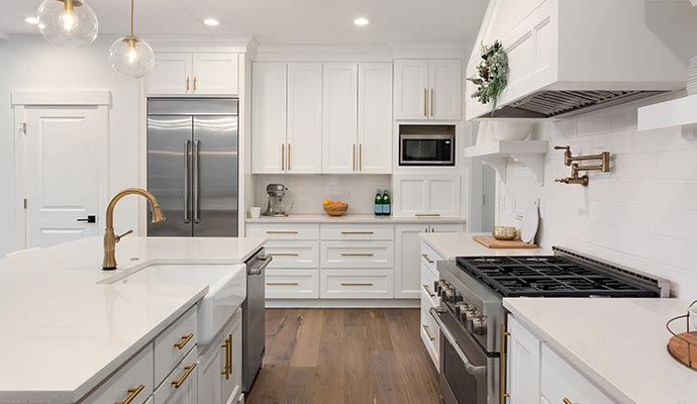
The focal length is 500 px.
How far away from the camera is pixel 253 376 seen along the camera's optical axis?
306 cm

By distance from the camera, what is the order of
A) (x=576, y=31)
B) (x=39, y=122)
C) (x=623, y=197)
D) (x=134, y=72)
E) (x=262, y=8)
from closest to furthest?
(x=576, y=31) < (x=623, y=197) < (x=134, y=72) < (x=262, y=8) < (x=39, y=122)

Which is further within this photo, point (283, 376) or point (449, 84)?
point (449, 84)

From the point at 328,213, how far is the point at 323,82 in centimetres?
135

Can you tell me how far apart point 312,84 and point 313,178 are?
1.02 meters

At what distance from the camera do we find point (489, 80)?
8.11ft

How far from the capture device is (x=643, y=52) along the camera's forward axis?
1.75 m

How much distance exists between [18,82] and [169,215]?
1920 millimetres

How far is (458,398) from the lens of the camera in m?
2.28

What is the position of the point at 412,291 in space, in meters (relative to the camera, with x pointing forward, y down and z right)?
(5.04, 0.90, 0.64)

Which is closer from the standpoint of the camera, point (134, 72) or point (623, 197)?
point (623, 197)

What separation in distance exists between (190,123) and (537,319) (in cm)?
414

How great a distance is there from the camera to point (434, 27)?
179 inches

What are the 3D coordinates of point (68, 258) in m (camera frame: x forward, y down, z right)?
(2.44, 0.27, -1.36)

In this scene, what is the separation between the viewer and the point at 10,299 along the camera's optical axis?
158 centimetres

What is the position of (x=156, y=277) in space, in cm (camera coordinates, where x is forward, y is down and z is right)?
(235, 35, -90)

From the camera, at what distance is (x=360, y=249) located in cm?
501

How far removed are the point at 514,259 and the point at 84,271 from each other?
1986 millimetres

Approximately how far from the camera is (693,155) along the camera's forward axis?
1.67m

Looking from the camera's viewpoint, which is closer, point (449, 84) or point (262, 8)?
point (262, 8)

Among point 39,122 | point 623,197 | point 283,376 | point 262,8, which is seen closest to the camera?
point 623,197

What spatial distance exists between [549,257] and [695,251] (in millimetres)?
936

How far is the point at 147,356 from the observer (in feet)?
4.38
